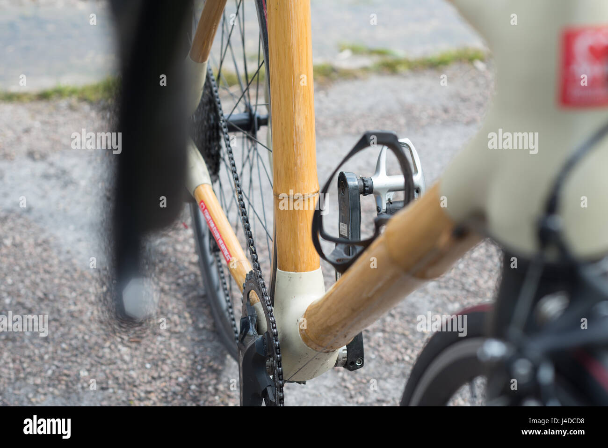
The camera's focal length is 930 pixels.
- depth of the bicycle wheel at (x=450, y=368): 69.9 centimetres.
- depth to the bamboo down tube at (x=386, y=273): 68.5 centimetres.
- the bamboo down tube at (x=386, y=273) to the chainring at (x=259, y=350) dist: 24.1 centimetres.
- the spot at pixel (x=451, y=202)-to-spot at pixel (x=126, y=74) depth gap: 40.1 centimetres.
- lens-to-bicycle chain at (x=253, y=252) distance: 91.2 centimetres.
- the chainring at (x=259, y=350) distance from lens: 88.6 centimetres.
